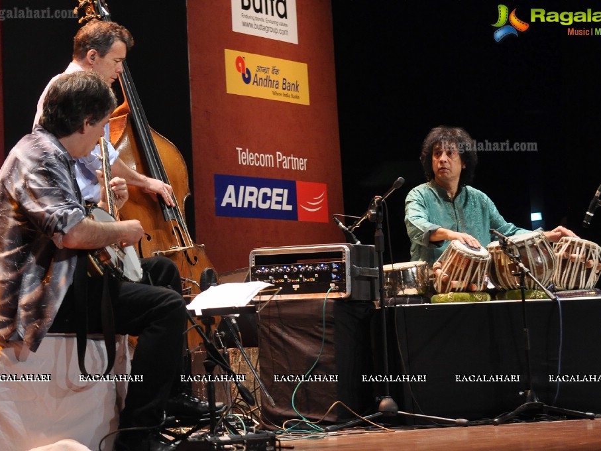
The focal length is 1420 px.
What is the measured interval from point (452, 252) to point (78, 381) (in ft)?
11.7

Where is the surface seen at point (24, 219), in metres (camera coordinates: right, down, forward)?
(-0.97, -0.02, 4.99)

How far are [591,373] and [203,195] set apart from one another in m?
3.95

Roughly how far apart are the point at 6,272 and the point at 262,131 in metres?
6.99

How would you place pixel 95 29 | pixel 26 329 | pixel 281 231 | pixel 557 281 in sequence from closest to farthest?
pixel 26 329, pixel 95 29, pixel 557 281, pixel 281 231

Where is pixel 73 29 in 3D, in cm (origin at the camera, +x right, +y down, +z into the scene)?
(-151, -130, 947)

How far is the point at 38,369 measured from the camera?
494cm

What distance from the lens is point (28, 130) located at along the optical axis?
916 centimetres

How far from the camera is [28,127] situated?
29.9 feet

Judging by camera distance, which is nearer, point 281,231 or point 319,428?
point 319,428

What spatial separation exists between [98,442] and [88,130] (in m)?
1.14

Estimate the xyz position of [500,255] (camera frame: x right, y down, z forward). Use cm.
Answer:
(118, 18, 840)

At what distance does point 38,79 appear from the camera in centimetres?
923

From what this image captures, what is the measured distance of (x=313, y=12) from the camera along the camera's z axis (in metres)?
12.6

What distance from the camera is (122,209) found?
7.46 meters

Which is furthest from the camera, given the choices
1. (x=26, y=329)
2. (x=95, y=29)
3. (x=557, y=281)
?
(x=557, y=281)

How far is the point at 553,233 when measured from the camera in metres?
8.82

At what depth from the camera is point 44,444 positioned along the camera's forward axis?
16.1ft

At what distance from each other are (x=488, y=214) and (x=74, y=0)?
3.15 metres

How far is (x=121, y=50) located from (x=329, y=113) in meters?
5.45

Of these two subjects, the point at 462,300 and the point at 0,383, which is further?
the point at 462,300

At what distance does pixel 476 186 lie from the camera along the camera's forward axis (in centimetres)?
1361

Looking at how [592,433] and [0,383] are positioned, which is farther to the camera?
[592,433]
